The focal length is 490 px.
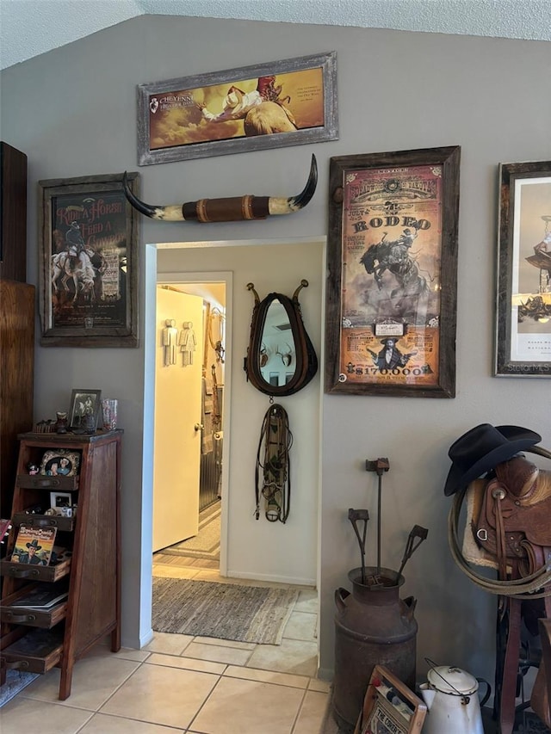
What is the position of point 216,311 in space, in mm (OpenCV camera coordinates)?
(-623, -582, 5191)

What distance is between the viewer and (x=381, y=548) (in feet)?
7.27

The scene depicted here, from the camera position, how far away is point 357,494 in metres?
2.24

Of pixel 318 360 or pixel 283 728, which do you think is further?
pixel 318 360

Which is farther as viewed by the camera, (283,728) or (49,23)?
(49,23)

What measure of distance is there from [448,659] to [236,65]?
2.88m

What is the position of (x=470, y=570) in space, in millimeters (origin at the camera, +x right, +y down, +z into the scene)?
(721, 755, 1818)

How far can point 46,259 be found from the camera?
263cm

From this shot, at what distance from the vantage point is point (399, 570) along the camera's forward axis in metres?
2.12

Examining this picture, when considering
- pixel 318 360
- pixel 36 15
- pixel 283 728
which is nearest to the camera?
pixel 283 728

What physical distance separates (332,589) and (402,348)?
1153 mm

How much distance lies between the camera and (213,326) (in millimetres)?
5090

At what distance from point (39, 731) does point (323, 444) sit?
161 cm

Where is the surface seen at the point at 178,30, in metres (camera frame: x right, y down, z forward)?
(-0.48, -1.67, 2.44)

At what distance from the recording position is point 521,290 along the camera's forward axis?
6.68ft

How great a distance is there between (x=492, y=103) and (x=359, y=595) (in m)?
2.12

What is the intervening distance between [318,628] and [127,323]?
1.80 m

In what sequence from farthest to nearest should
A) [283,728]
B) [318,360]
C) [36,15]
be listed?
1. [318,360]
2. [36,15]
3. [283,728]

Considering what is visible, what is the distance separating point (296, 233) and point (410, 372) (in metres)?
0.82

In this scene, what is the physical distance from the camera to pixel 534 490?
69.7 inches

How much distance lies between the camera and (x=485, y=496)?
1.84m

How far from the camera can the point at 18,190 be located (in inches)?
102

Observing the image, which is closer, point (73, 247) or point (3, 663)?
point (3, 663)
